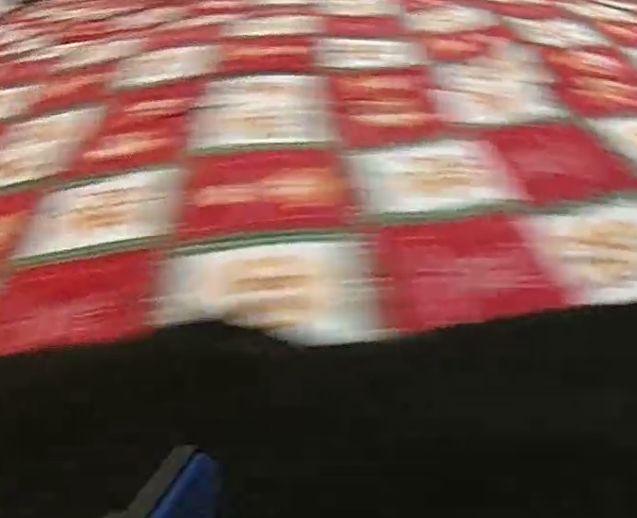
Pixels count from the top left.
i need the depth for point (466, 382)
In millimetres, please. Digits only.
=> 181
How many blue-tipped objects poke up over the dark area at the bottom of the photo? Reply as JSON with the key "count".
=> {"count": 1}
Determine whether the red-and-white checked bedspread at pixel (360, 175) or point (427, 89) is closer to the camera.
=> red-and-white checked bedspread at pixel (360, 175)
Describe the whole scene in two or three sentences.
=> A patterned cloth of red and white squares fills most of the view, blurred as if the camera were moving. Below it is a large black area, with part of a blue and grey object showing near the bottom edge.
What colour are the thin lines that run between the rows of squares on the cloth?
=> Dark green
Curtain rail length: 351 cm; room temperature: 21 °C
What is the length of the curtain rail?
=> 351 cm
